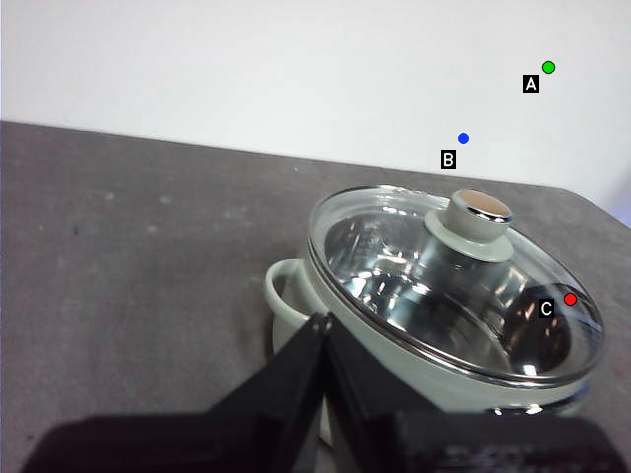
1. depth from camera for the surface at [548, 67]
roughly 85.1 cm
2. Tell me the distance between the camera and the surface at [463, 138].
roughly 89.9 cm
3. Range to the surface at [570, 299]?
roughly 37.0 cm
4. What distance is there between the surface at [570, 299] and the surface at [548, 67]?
roughly 64.8 cm
